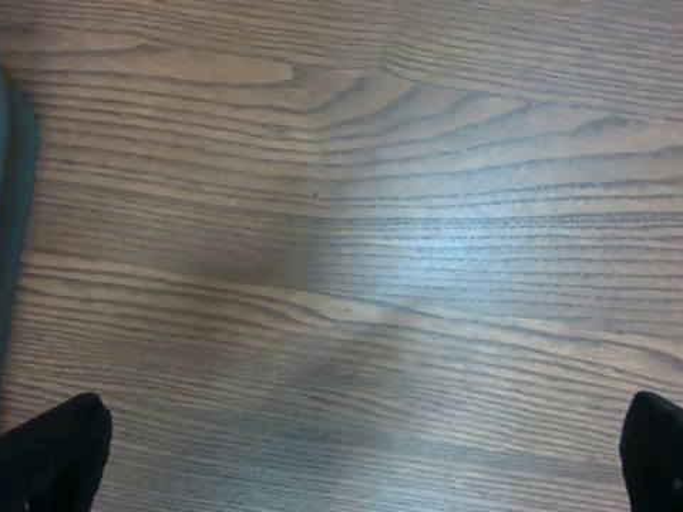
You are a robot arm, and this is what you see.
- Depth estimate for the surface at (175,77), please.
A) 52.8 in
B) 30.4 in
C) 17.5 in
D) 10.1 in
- D)
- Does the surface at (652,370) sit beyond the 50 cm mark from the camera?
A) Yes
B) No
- B)
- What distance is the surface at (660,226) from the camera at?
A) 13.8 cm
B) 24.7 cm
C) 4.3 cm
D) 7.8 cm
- B)
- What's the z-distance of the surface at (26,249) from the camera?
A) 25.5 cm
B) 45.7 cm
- A)
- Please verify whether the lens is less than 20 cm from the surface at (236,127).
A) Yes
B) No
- B)
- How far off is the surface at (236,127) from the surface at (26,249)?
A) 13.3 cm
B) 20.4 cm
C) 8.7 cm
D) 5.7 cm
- A)
